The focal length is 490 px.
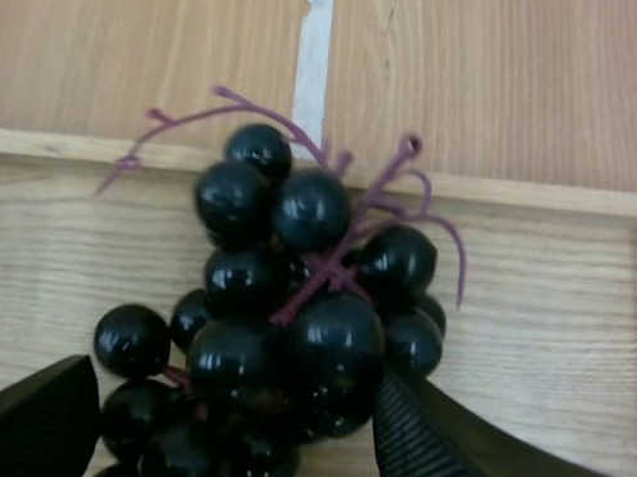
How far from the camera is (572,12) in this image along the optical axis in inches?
7.98

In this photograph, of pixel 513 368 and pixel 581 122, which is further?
pixel 581 122

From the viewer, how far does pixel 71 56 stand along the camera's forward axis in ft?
0.628

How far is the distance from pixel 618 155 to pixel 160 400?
0.591 ft

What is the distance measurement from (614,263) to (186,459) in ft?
0.493

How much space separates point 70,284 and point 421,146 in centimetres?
13.4

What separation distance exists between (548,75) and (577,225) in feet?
0.207

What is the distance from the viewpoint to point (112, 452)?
11.2 cm

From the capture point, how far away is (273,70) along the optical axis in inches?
7.59

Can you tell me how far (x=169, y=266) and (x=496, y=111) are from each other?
5.28 inches

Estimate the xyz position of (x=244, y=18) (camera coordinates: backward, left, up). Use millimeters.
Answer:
(-198, 30, 89)

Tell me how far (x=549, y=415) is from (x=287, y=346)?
10.2cm

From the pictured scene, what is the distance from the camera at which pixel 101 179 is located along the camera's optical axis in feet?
0.560

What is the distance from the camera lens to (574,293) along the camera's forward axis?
168 millimetres

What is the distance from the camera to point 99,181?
0.170 metres

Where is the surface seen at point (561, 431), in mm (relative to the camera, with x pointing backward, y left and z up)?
(-158, -76, -61)

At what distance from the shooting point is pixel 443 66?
7.69 inches

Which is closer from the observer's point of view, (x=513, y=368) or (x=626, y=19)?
(x=513, y=368)

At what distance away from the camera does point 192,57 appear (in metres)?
0.193

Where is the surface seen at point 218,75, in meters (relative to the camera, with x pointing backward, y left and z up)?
(-0.192, 0.039, 0.064)

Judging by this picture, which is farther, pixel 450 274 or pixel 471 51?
pixel 471 51
